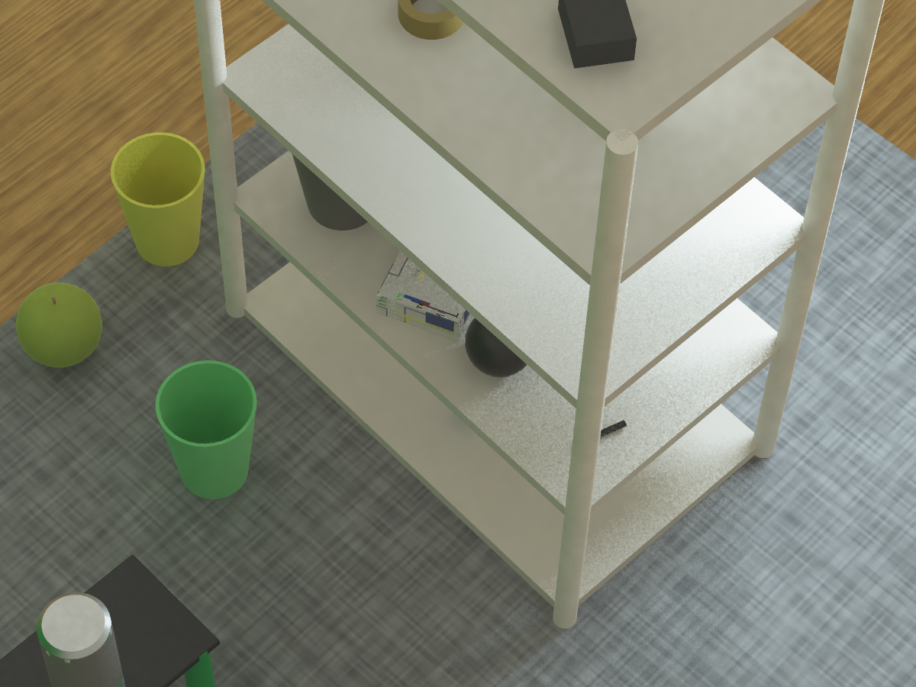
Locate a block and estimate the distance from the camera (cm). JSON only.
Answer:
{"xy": [598, 31], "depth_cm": 159.3}

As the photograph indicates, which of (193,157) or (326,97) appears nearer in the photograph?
(326,97)

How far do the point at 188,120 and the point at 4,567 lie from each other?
1.119m

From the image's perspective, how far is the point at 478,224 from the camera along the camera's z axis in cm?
193.6

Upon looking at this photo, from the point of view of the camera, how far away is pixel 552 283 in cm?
190.8

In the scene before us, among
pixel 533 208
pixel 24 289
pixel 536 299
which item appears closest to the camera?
pixel 533 208

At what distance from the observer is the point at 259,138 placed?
2398 mm

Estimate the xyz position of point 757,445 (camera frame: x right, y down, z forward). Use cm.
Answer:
(26.1, 8.9, 220.6)

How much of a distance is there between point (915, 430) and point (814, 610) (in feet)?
0.674

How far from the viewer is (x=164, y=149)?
2275 millimetres

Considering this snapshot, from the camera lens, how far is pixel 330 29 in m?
1.828

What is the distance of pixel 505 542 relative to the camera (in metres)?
2.156

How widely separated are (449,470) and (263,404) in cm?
18.0

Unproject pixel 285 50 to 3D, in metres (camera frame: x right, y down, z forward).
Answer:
(-0.138, -0.234, 2.025)

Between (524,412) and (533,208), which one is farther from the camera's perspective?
(524,412)

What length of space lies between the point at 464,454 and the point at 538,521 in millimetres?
91

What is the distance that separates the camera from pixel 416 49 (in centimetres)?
181.9

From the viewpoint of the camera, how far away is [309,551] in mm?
2161
